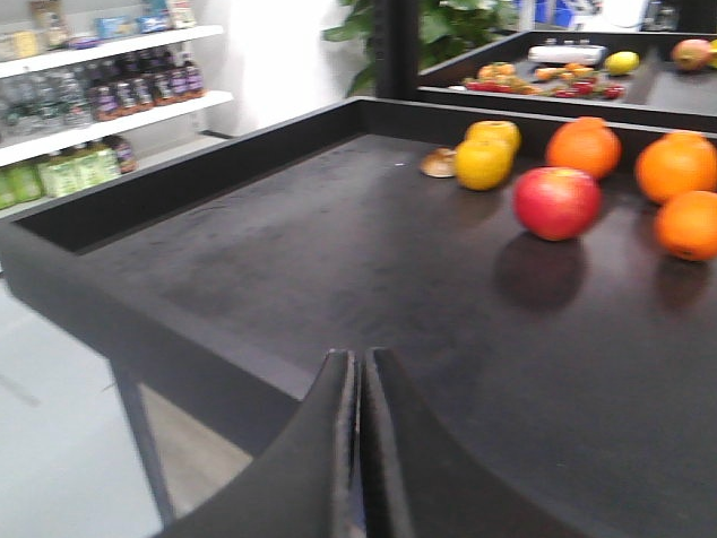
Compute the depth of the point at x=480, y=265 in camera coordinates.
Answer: about 66.6 centimeters
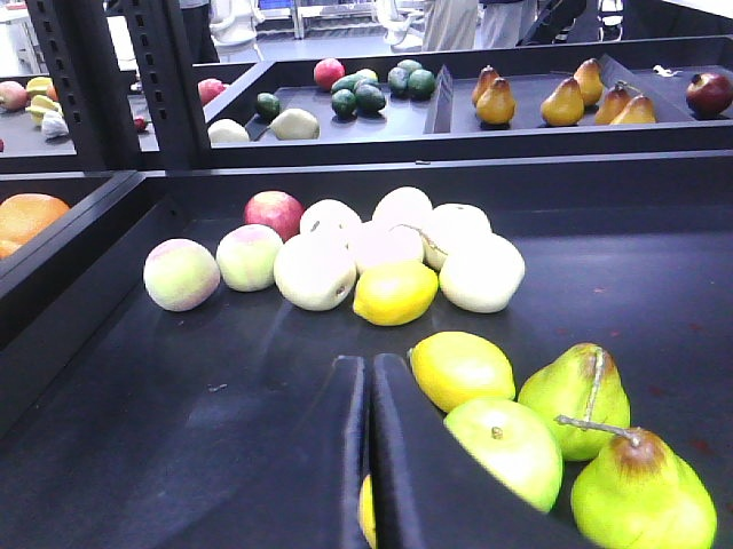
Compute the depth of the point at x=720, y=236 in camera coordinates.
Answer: about 69.5 centimeters
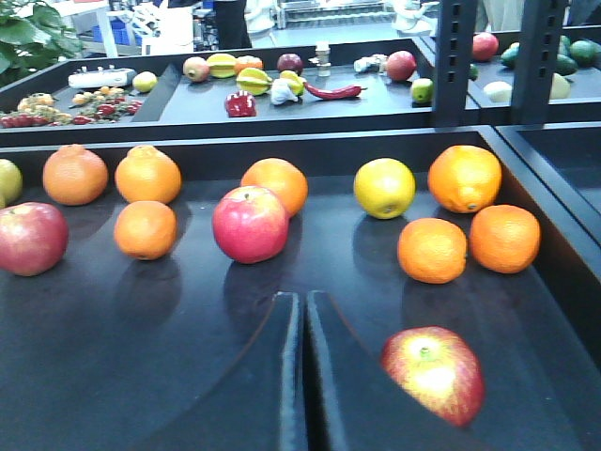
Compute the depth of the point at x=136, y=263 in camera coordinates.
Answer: about 61.5 centimeters
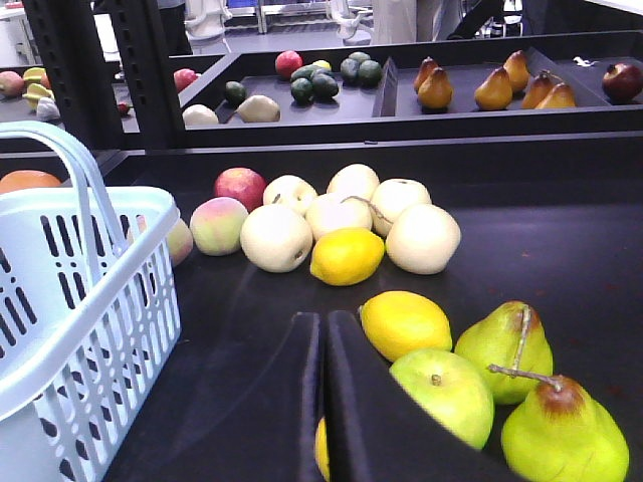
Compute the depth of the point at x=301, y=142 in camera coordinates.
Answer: about 90.1 centimeters
